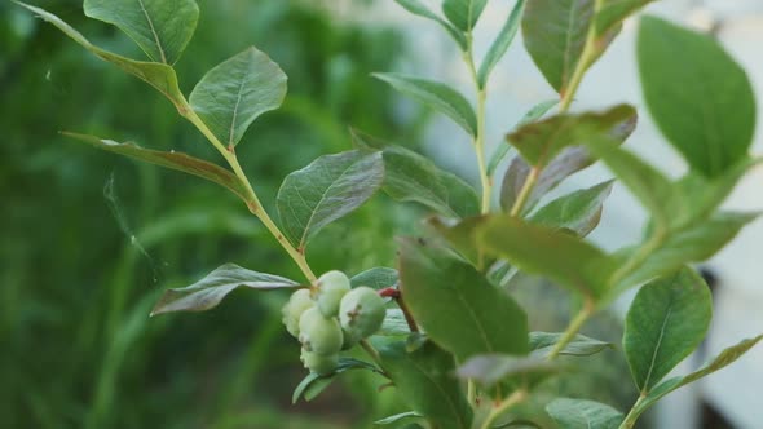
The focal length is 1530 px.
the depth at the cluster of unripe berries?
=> Approx. 27.7 centimeters
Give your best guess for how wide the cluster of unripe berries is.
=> Approx. 1.6 centimeters
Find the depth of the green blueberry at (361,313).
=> Approx. 27.2 centimeters
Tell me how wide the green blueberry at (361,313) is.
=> Approx. 1.0 centimeters
